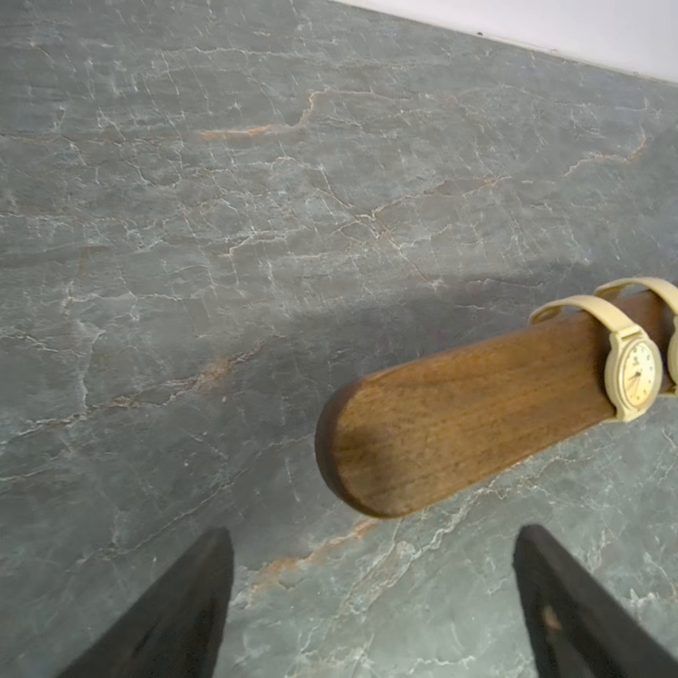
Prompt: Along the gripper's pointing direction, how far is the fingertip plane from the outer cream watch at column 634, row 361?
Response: Estimated 3.3 in.

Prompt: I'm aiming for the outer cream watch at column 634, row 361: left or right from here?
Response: It's right for the outer cream watch at column 634, row 361.

